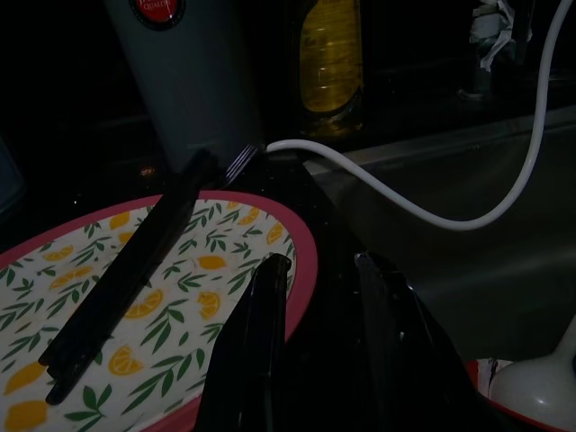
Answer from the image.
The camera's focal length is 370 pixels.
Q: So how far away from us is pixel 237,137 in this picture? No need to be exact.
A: around 354 mm
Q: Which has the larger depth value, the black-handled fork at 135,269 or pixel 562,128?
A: pixel 562,128
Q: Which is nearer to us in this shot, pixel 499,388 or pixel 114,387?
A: pixel 114,387
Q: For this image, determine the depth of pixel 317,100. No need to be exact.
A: around 422 mm
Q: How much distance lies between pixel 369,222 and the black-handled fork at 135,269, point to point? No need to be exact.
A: around 264 mm
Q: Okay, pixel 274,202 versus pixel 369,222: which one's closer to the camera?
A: pixel 274,202
